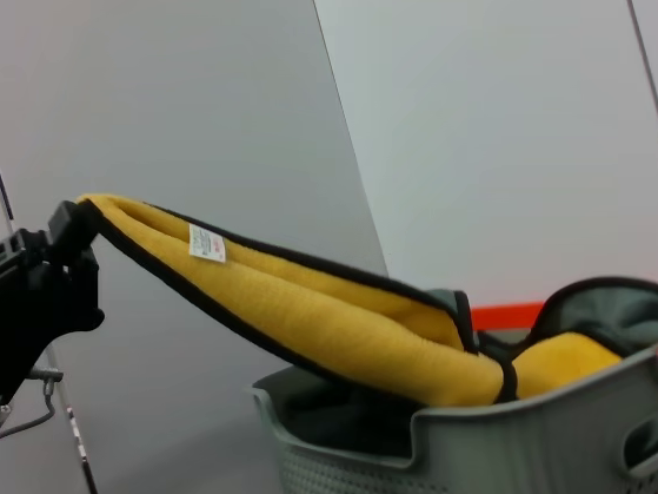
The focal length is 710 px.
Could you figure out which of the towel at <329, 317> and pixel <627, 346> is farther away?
pixel <627, 346>

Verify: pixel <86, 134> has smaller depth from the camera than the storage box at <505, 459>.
no

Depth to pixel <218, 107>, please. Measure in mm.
roughly 821 millimetres

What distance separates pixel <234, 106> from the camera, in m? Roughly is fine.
roughly 0.83 metres

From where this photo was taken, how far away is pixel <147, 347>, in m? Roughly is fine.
roughly 0.77 metres

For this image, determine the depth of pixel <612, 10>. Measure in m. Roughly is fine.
roughly 0.55 metres

